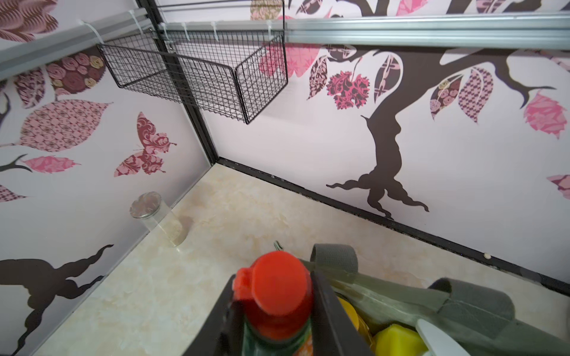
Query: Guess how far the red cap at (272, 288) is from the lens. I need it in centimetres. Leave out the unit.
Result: 7.3
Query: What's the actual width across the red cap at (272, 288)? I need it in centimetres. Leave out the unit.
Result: 2.8
